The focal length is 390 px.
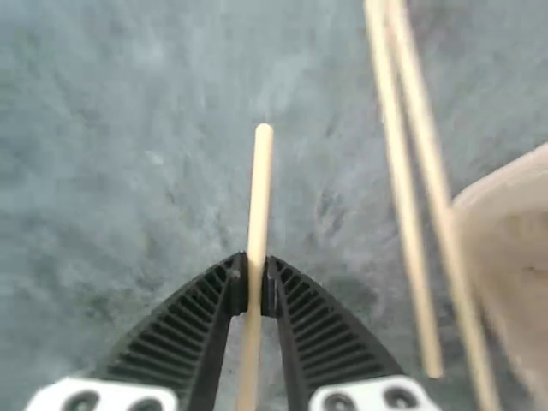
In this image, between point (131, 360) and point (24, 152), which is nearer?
point (131, 360)

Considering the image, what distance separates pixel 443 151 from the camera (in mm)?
165

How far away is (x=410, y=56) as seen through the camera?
169 millimetres

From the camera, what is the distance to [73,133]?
0.16 meters

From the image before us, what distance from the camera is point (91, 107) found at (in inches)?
6.27

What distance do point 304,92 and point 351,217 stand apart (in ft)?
0.19

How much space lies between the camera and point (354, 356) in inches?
3.46

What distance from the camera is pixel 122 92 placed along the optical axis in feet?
0.53

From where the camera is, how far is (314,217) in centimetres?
15.9

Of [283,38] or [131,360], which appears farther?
[283,38]

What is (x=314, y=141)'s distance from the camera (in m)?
0.16

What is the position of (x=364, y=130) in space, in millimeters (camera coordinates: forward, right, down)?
(165, 35, -32)

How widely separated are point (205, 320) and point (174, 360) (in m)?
0.02

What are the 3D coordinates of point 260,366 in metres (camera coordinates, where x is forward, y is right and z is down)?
(0.152, -0.009, 0.063)

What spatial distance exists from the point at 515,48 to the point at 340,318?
151 mm

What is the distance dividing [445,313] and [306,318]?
8.4cm

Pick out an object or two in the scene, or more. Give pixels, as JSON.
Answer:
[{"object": "chopstick", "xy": [259, 189]}]
